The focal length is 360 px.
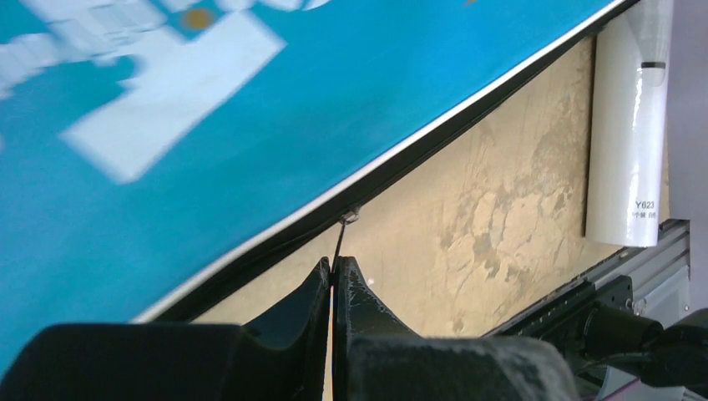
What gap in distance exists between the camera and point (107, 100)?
0.17m

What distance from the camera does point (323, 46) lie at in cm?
19.6

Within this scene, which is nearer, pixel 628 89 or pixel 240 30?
pixel 240 30

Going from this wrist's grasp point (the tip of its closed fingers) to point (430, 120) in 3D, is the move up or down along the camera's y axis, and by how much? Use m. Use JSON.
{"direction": "up", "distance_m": 0.073}

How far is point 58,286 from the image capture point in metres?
0.15

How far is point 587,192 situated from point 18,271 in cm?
49.0

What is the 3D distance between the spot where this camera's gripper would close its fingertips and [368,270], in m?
0.12

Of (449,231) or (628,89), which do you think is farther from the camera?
(628,89)

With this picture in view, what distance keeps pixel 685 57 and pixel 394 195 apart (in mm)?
529

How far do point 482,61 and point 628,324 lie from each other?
0.33m

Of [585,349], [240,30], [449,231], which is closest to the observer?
[240,30]

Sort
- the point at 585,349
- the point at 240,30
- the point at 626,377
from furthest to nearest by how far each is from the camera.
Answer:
the point at 626,377 → the point at 585,349 → the point at 240,30

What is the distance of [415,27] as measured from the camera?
8.33 inches

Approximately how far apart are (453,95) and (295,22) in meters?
0.10

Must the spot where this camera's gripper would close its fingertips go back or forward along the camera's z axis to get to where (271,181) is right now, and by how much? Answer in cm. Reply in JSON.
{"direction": "forward", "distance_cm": 3.2}

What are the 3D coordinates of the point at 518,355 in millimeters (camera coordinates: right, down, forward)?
(15, 14, 33)

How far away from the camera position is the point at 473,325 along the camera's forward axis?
33.1cm

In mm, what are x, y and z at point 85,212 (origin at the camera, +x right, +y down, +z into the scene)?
(-123, 4, 159)

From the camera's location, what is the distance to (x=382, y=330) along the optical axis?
78mm

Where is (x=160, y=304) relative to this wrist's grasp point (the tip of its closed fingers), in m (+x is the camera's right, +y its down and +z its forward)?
(-0.083, 0.021, 0.014)

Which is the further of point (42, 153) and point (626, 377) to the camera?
point (626, 377)

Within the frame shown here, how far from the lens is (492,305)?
1.123ft

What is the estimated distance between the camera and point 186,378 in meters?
0.03

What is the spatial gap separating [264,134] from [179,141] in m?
0.04

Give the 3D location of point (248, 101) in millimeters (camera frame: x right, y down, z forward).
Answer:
(-57, -52, 183)

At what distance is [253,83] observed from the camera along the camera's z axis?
0.606ft

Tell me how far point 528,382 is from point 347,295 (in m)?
0.07
